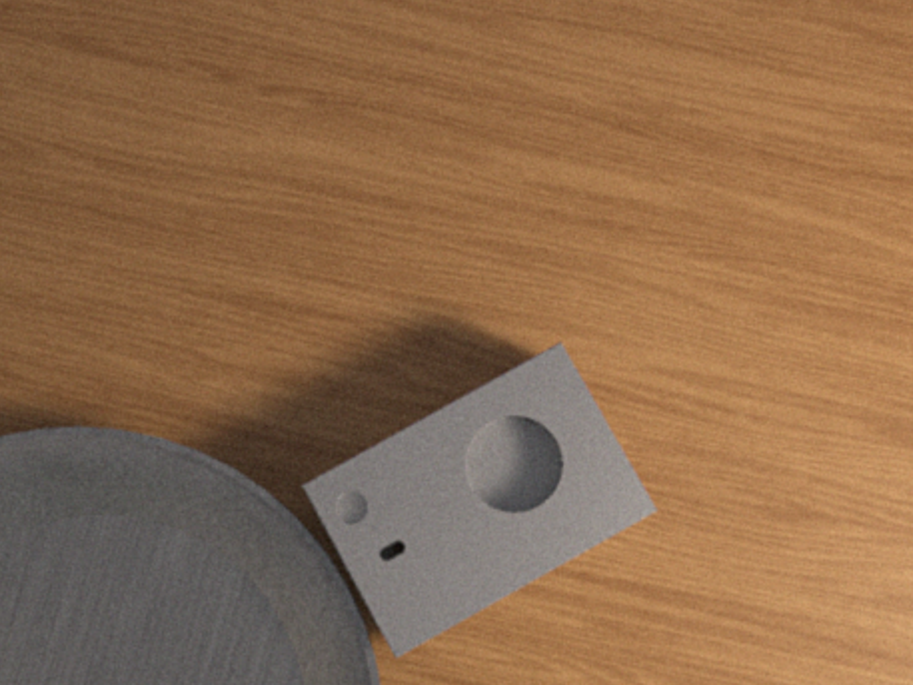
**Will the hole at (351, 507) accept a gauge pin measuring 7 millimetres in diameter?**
yep

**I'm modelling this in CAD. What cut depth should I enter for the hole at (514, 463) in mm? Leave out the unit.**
15

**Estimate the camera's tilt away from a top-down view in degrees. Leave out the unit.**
10

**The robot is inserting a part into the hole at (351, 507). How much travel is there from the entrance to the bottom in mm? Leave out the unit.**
4

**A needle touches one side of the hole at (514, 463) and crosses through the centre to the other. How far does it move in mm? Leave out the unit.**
37

